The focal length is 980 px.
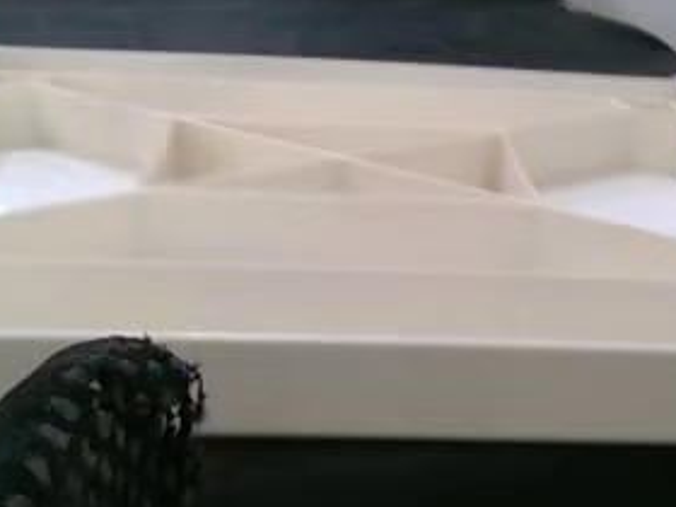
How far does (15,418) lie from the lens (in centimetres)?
7.8

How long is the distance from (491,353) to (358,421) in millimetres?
41

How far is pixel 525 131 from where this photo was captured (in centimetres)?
49.5

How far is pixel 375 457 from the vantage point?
0.886 ft

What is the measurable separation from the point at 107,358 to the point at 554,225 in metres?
0.275

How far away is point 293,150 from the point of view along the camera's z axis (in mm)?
432

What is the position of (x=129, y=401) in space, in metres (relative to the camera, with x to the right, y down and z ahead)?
(-0.018, 0.013, 0.089)

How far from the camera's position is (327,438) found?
0.274 m

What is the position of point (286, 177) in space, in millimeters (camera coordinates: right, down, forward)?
(-19, -29, 388)

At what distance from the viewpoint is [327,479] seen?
0.266 meters

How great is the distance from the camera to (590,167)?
518 mm

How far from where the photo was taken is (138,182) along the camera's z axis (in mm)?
472

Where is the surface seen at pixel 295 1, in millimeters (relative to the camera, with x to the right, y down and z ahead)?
(-37, -236, 954)

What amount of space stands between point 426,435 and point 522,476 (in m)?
0.031

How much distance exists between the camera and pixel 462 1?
98.7 cm
